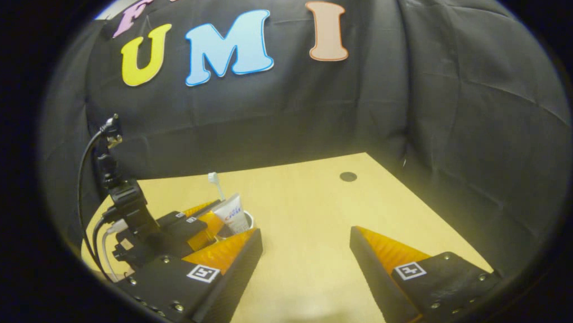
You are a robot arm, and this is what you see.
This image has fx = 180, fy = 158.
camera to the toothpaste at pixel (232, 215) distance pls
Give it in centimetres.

Maybe 22.8 cm.

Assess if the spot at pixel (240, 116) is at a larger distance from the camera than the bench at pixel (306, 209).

yes

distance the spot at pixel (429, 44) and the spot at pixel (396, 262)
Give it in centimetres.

About 76.2 cm apart.

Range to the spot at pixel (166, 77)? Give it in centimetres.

Somewhere near 55.4 cm.

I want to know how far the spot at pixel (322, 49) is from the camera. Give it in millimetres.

Close to 533 mm.

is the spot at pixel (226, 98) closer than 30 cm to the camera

no

